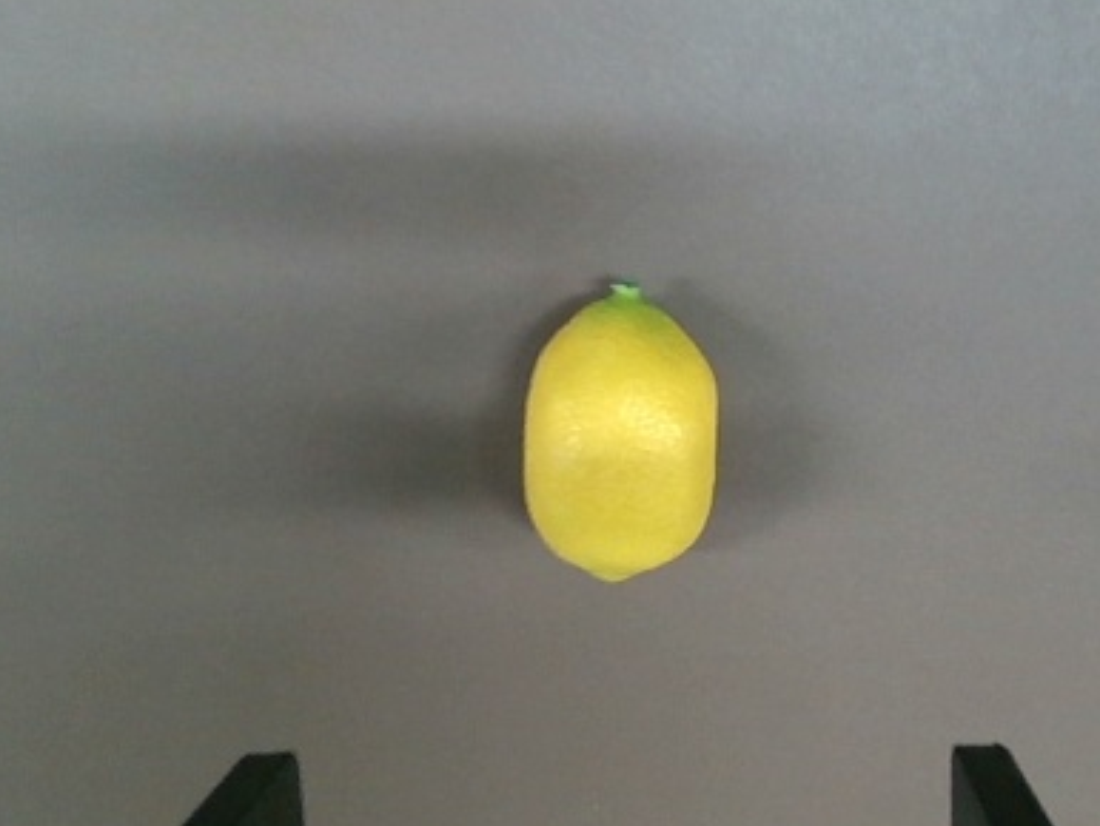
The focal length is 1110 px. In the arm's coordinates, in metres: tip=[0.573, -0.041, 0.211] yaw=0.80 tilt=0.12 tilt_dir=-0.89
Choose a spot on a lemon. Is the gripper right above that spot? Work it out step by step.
Lemon: pixel (622, 440)
Spot straight below the gripper: (666, 433)
Error right in the image: about -0.013 m
Error up in the image: about -0.001 m
Image right, in the arm's axes = (cos(yaw), sin(yaw)) = (cos(0.80), sin(0.80)) = (0.697, 0.717)
Image up, in the arm's axes = (-sin(yaw), cos(yaw)) = (-0.717, 0.697)
Move = error right * image right + error up * image up = -0.013 * (0.697, 0.717) + (-0.001) * (-0.717, 0.697) = (-0.008, -0.010) m
New position = tip + move = (0.573, -0.041) + (-0.008, -0.010) = (0.565, -0.051) m
Length of the move = sqrt((-0.008)^2 + (-0.010)^2) = 0.013 m
Lined up (within 0.02 m)? 0.013 < 0.02, so yes
